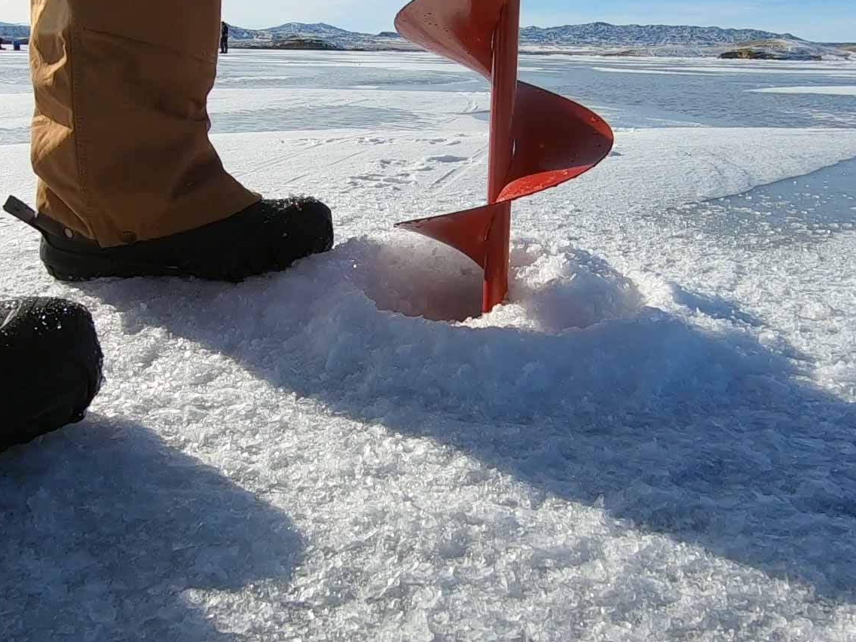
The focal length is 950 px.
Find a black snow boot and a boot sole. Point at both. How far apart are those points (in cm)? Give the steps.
Black snow boot: pixel (193, 249), depth ≈ 92.9 cm
Boot sole: pixel (126, 266), depth ≈ 94.1 cm
Offset across the image ≈ 7.0 cm
Depth offset = 94.1 - 92.9 = 1.2 cm
Total distance = sqrt(offset across the image^2 + depth offset^2) = sqrt(7.0^2 + 1.2^2) = 7.1 cm
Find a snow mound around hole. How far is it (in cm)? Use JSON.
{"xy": [441, 349], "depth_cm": 74.5}
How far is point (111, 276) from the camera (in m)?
0.96
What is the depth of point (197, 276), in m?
0.94
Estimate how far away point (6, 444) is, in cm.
62.0
